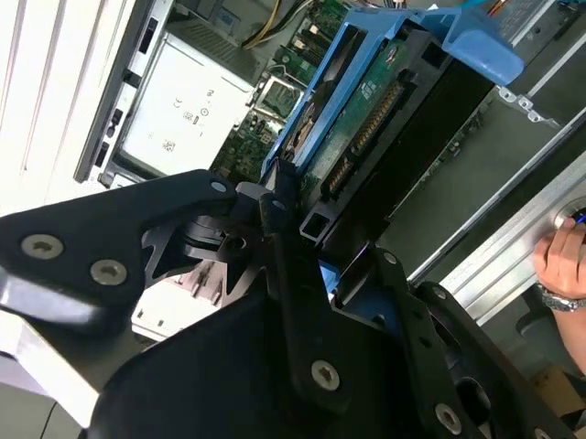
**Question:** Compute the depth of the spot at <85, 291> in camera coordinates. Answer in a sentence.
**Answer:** The camera is 2.5 inches from the spot at <85, 291>.

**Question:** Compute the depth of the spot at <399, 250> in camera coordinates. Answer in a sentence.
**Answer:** The camera is 17.7 inches from the spot at <399, 250>.

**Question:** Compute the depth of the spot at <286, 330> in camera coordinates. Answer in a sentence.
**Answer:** The camera is 2.7 inches from the spot at <286, 330>.

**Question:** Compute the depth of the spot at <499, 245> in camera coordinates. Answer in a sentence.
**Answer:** The camera is 22.2 inches from the spot at <499, 245>.

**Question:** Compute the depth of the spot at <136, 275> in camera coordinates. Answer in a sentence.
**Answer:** The camera is 2.8 inches from the spot at <136, 275>.

